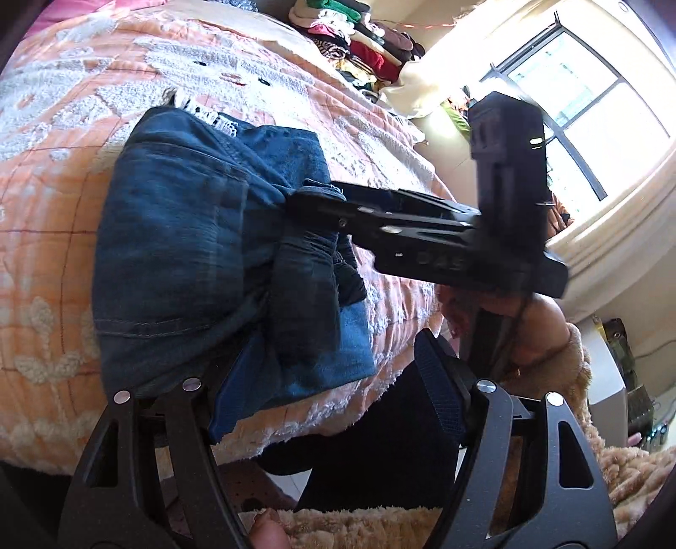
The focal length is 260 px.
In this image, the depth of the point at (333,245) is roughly 5.7 inches.
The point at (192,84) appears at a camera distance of 8.4 inches.
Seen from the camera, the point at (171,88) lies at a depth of 7.4 inches.
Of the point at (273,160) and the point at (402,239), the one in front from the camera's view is the point at (402,239).
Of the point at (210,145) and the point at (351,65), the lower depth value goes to the point at (210,145).
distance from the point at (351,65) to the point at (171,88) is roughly 66.7 inches
